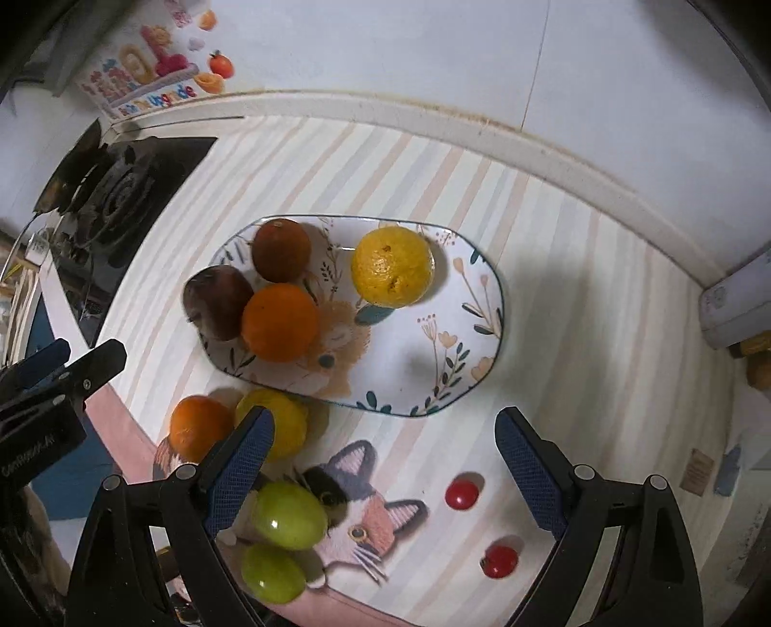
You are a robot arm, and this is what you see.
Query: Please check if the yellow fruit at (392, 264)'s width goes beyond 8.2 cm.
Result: No
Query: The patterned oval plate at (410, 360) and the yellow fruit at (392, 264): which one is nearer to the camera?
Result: The yellow fruit
